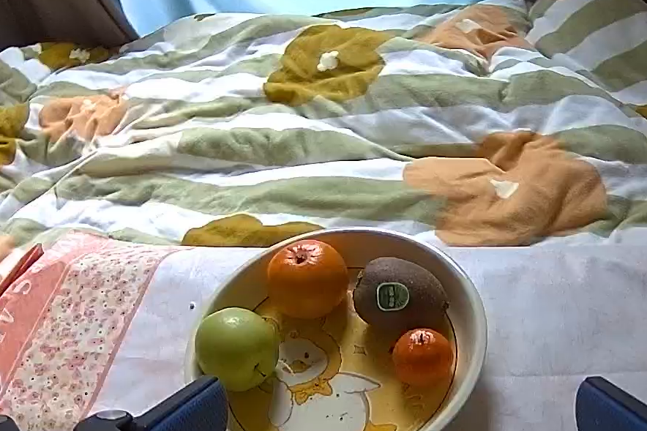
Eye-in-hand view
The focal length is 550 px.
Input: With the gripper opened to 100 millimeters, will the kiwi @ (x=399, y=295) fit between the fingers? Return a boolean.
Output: true
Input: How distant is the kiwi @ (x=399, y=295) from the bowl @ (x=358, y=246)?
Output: about 76 millimeters
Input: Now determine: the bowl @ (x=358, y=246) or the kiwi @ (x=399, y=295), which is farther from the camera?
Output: the bowl
